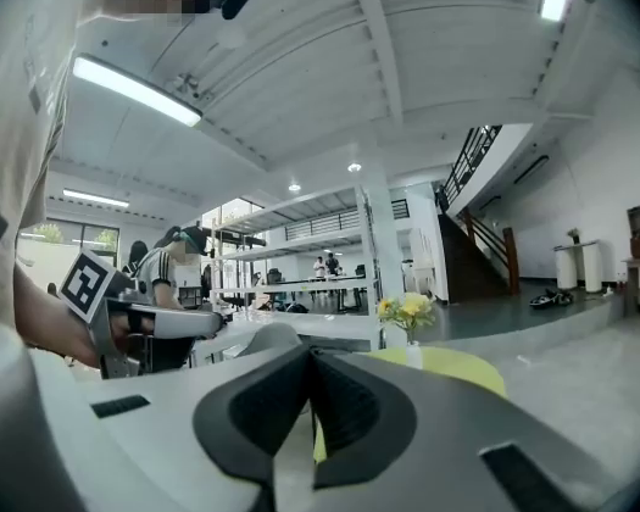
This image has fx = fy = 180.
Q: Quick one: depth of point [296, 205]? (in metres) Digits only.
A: 1.887
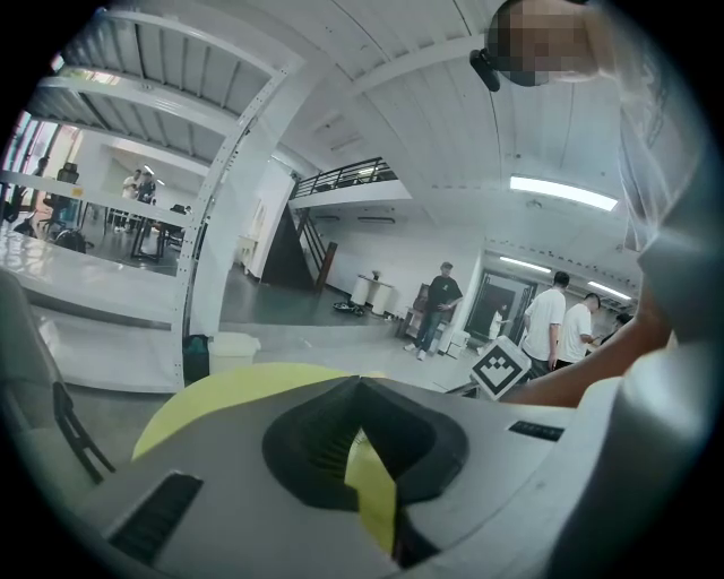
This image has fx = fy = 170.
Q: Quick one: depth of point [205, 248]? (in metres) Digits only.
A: 0.870
